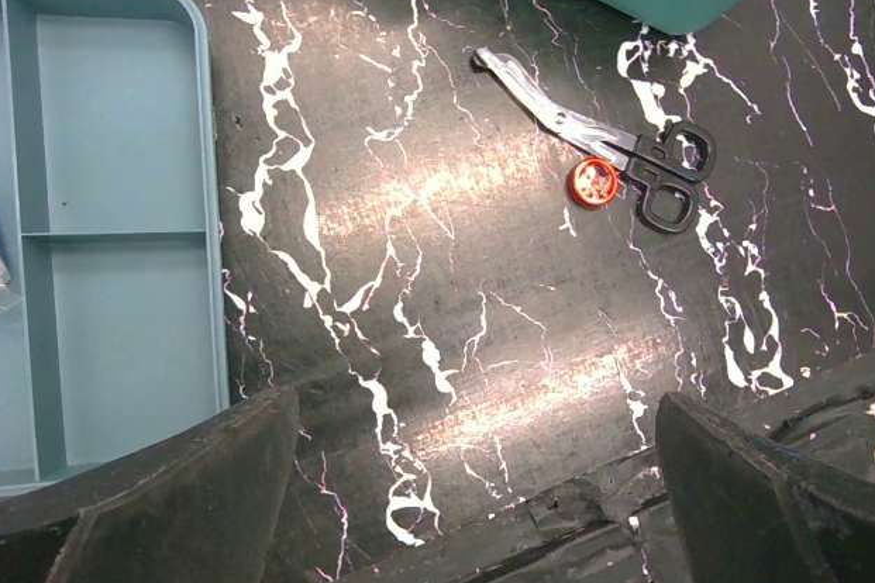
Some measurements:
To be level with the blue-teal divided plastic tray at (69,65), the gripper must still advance 187 mm.
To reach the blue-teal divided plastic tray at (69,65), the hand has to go left.
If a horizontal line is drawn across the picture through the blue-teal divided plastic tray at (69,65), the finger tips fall below it.
